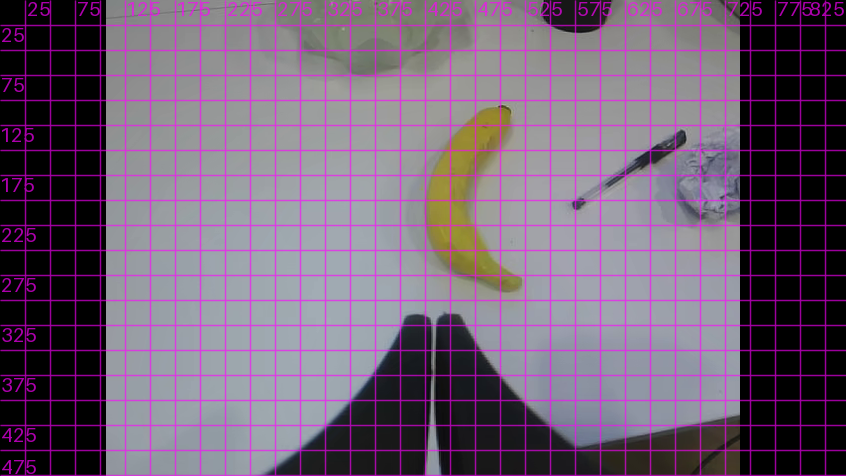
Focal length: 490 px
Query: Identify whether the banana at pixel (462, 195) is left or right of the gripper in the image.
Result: right
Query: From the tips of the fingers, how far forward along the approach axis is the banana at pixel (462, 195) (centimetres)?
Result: 27.5
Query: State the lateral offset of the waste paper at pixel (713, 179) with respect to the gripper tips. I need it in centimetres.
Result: 24.2 to the right
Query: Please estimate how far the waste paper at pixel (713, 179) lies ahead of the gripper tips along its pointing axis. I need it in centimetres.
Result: 30.5
